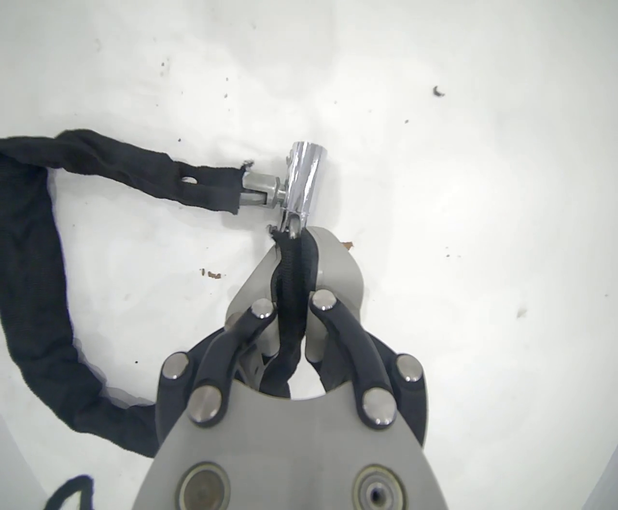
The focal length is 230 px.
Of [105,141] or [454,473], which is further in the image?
[454,473]

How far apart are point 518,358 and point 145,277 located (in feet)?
0.873

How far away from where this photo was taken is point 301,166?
0.108 meters

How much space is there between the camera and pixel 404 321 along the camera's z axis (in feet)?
0.484

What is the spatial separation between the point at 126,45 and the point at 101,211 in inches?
3.64

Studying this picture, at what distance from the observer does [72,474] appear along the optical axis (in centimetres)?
17.9

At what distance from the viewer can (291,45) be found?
0.116 metres

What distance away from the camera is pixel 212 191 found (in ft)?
0.378

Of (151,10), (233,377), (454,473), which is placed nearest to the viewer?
(233,377)

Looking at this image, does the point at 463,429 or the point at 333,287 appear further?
the point at 463,429

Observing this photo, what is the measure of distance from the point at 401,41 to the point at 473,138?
0.067m

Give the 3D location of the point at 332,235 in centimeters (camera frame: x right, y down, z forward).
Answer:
(1.5, -0.4, 9.6)

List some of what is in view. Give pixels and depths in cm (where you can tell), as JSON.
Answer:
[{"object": "lock", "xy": [304, 176], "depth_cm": 10.9}, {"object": "sleeved chain", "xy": [29, 290]}, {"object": "black fabric-sleeved chain", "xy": [290, 309]}]

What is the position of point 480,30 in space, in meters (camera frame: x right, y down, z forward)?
(0.104, -0.121, 0.112)

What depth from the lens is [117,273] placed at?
0.463 ft

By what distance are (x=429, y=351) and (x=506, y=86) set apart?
17.1 centimetres

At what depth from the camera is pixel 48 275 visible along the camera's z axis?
128mm

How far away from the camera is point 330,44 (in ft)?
0.379
